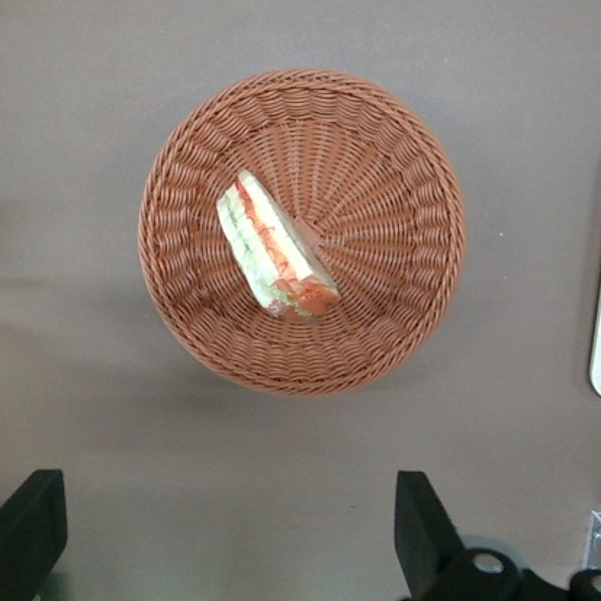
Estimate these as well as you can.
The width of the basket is 11.4 inches.
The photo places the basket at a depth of 20.9 inches.
